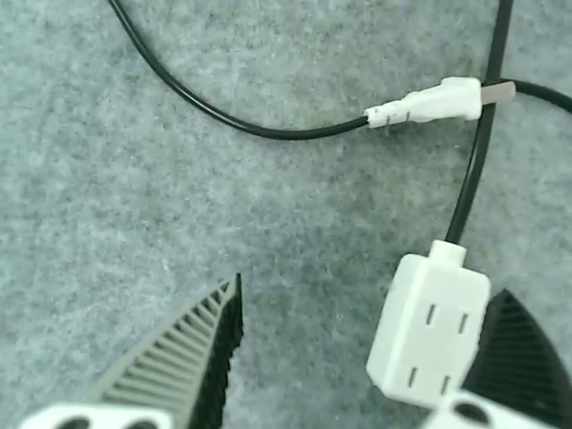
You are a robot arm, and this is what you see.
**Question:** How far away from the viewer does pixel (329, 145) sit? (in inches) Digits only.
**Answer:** 6.3

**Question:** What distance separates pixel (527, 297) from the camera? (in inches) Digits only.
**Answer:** 6.6

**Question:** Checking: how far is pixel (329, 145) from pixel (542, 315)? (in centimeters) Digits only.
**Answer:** 11.3

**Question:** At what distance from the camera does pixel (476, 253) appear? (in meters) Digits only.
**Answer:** 0.163

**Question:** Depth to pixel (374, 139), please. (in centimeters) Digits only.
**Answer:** 16.2

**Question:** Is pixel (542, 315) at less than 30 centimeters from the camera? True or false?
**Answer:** True.

